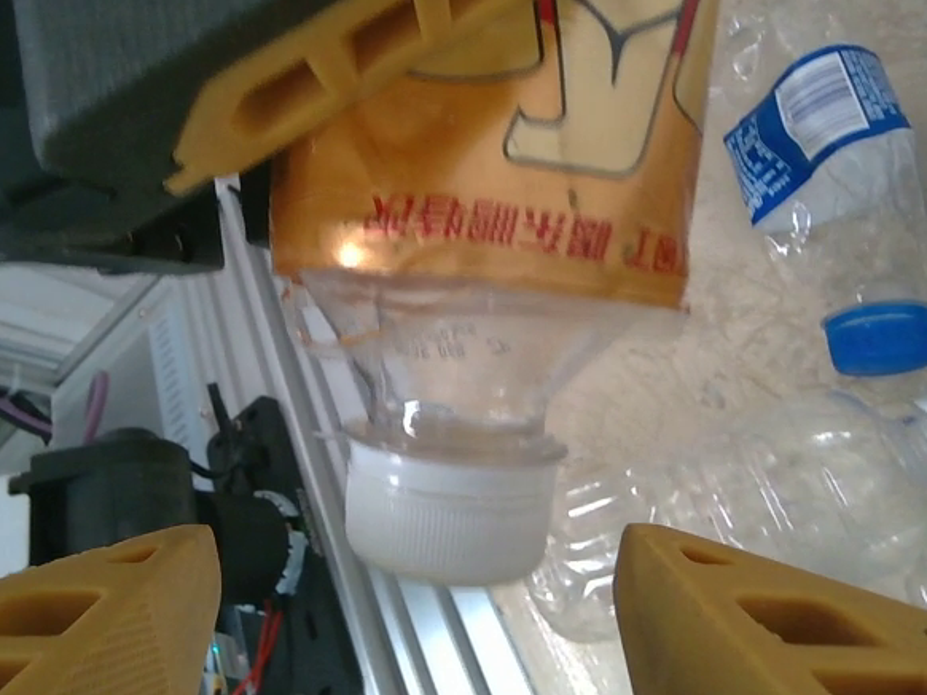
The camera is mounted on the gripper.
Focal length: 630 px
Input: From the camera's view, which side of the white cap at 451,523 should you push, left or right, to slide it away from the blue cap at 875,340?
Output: right
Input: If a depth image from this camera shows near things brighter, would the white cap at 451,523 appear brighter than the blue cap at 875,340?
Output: yes
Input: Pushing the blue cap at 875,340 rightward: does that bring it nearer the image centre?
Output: no
